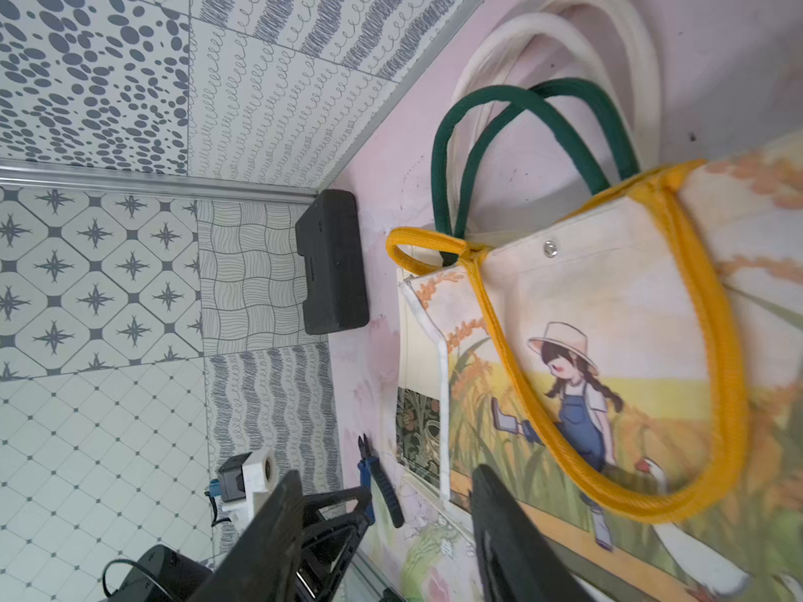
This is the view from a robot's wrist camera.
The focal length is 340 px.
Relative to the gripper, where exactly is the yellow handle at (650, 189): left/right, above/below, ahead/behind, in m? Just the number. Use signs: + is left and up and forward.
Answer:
[-0.130, 0.057, 0.108]
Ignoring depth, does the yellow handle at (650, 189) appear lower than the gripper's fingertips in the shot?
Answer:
no
